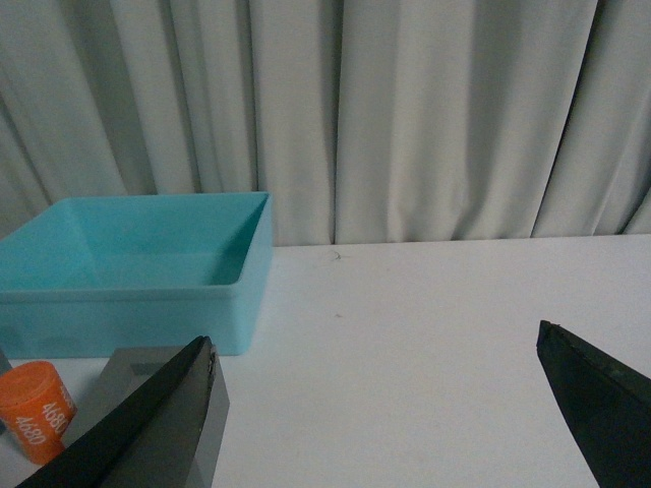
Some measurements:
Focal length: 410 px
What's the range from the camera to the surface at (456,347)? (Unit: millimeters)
462 mm

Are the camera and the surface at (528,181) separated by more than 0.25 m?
yes

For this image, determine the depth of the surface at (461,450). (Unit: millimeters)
355 mm

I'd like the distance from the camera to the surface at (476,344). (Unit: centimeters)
46.6 cm

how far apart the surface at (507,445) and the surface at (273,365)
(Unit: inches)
9.5 in

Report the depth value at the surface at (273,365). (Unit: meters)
0.446 m

